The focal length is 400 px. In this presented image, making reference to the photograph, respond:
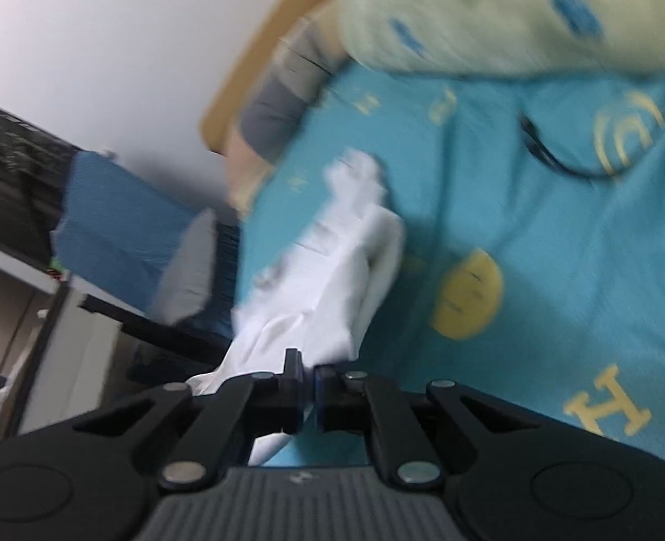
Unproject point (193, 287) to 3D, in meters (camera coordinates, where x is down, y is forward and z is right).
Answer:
(0.048, 1.066, -0.385)

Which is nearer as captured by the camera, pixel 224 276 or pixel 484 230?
pixel 484 230

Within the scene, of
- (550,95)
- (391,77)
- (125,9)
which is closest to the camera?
(550,95)

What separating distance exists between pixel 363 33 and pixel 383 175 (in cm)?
19.7

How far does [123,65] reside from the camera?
107.8 cm

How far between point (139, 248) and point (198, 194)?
31.0 cm

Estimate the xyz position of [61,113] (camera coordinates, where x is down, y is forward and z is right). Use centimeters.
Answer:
(-58.2, 115.3, -99.4)

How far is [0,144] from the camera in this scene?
127.4cm

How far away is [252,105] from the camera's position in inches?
34.41

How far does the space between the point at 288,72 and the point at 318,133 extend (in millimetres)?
187

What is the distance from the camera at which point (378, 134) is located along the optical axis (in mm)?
551

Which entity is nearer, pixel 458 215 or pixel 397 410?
pixel 397 410

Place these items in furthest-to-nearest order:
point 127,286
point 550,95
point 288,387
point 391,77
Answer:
point 127,286
point 391,77
point 550,95
point 288,387

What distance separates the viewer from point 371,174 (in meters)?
0.49

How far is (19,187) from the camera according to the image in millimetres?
1417

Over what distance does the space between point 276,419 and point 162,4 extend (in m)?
1.32

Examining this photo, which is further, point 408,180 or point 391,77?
point 391,77

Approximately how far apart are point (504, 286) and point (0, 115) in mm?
1896

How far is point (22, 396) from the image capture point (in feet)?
2.03

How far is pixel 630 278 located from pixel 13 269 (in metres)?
2.43

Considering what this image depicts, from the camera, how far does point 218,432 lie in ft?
0.22

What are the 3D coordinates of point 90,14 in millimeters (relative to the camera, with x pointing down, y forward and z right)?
(-835, 927, -772)

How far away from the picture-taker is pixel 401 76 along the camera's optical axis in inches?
22.33
